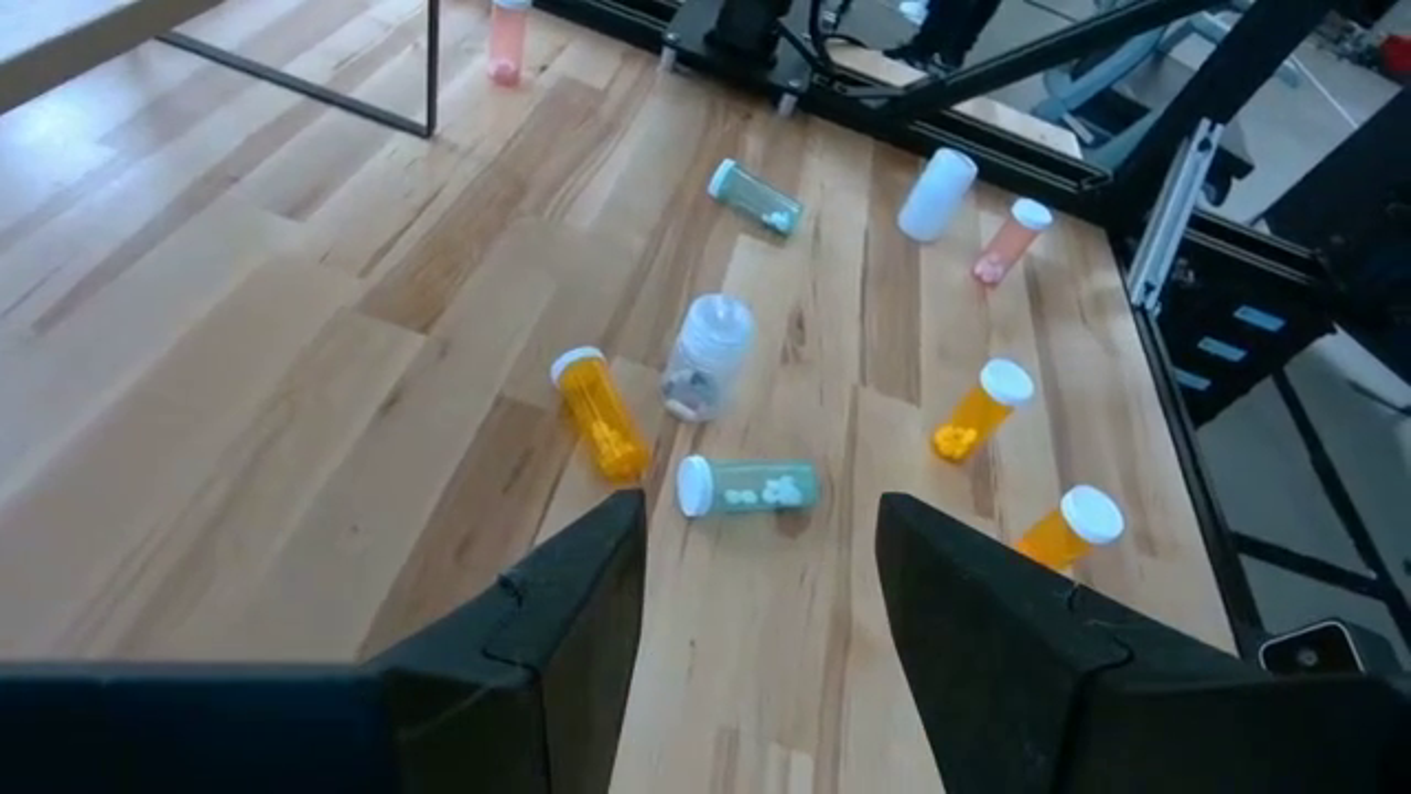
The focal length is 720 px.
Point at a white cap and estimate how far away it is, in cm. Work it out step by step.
Position in the image: (1090, 510)
Edges: (1074, 487), (1110, 542)
Apparent size = sqrt((1110 - 1074)**2 + (542 - 487)**2) = 66 px
Physical size ~ 2.8 cm
Distance = focal length * physical size / apparent size = 720 * 2.8 / 66 = 30.5 cm
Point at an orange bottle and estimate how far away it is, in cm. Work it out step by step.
Position in the image: (580, 376)
Edges: (569, 350), (633, 479)
Apparent size = sqrt((633 - 569)**2 + (479 - 350)**2) = 144 px
Physical size ~ 6.9 cm
Distance = focal length * physical size / apparent size = 720 * 6.9 / 144 = 34.5 cm
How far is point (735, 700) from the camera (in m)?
0.289
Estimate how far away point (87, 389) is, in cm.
29.2
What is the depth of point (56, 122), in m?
0.373
